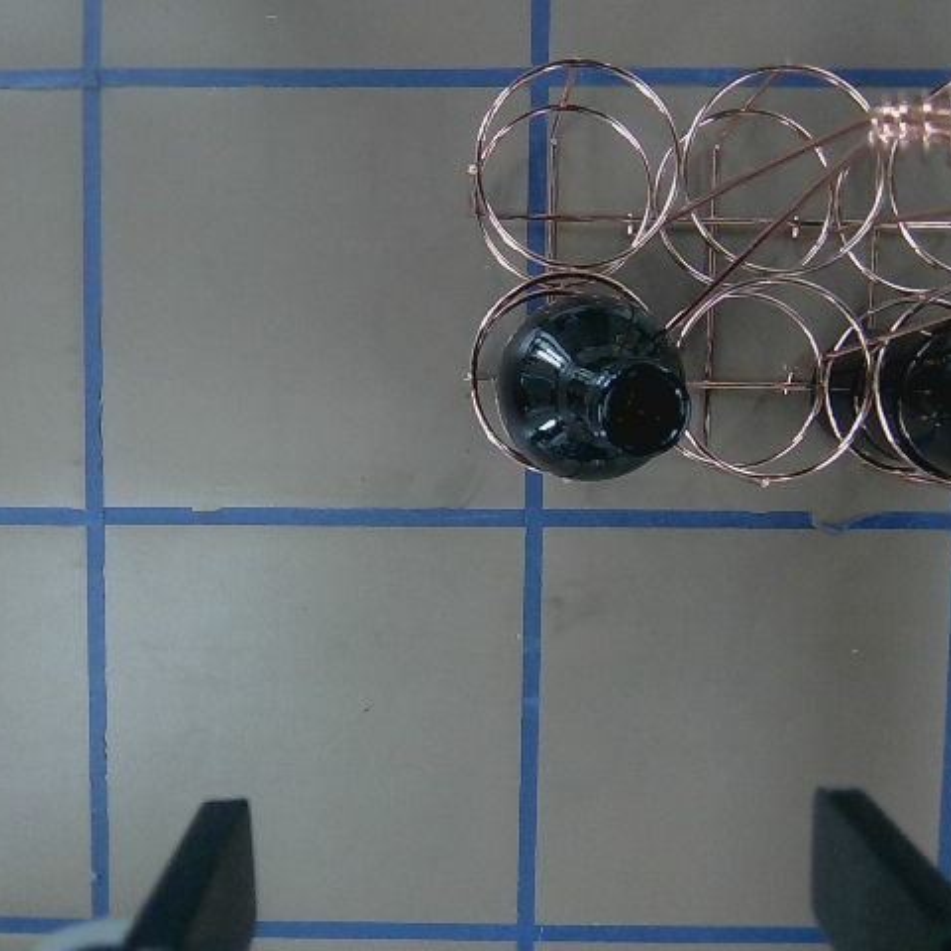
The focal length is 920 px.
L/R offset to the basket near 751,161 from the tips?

14.5cm to the right

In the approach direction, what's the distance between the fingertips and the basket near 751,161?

35.8cm

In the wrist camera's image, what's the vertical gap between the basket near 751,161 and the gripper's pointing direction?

18.8cm up

